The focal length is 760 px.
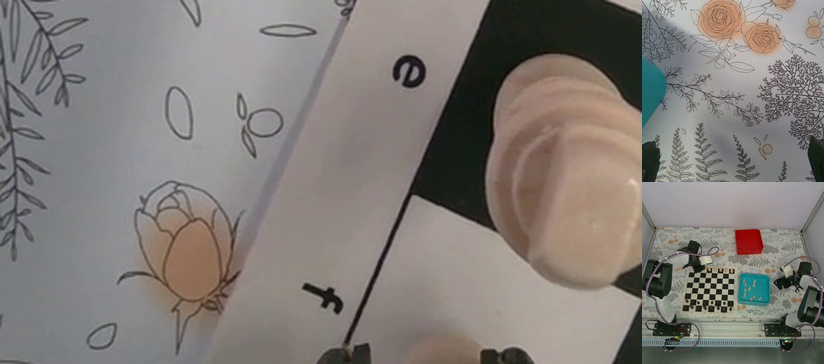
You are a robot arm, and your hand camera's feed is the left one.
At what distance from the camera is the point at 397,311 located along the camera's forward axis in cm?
11.6

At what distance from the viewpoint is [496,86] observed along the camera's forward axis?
10.7cm

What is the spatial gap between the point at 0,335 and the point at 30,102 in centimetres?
4.0

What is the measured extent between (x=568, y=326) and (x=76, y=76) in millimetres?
86

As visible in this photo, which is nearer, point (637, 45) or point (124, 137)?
point (637, 45)

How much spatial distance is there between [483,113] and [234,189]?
0.133ft

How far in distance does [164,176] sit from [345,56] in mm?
35

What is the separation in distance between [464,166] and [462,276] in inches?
0.65

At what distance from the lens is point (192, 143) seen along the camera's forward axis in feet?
0.40

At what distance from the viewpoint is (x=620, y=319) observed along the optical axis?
0.352 feet

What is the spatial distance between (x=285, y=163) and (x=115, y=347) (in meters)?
0.04

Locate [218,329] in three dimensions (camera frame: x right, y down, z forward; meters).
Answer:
(-0.016, 0.023, 0.123)

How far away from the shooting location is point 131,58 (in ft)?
0.40

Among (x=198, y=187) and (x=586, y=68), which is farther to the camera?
(x=198, y=187)

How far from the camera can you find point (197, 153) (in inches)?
4.78

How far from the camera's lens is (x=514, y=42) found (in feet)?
0.34

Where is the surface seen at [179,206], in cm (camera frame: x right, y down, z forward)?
(-2.2, 0.4, 12.4)

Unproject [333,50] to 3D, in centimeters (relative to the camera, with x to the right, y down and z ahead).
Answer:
(0.2, -2.0, 11.3)

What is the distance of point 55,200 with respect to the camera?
0.13 m

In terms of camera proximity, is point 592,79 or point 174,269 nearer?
point 592,79

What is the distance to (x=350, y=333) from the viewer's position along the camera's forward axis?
11.8 centimetres
